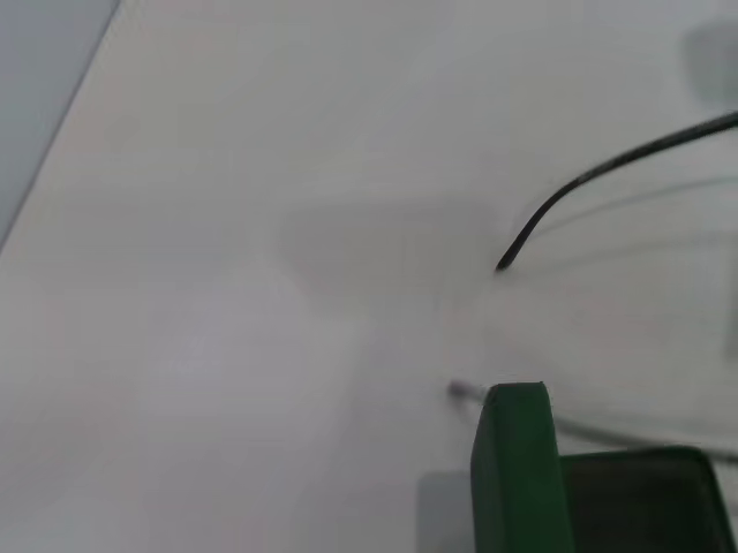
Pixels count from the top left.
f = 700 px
Q1. If I'm looking through this camera, how far away is the pale desk @ (232, 289)?
A1. 36.5 centimetres

Q2. Estimate how far from the lens the spot at (76, 31) is.
A2. 44.5 centimetres

Q3. How far from the camera would you say the spot at (68, 464) is?
A3. 33.8 centimetres

Q4. Give an estimate of the distance between the pale desk @ (232, 289) and the spot at (158, 104).
A4. 14.3 centimetres

Q5. At what distance from the camera does the spot at (548, 135) appear?
A5. 36.8 centimetres

Q6. how far past the spot at (517, 351) is the spot at (158, 104), depth-wise
A6. 11.3 centimetres

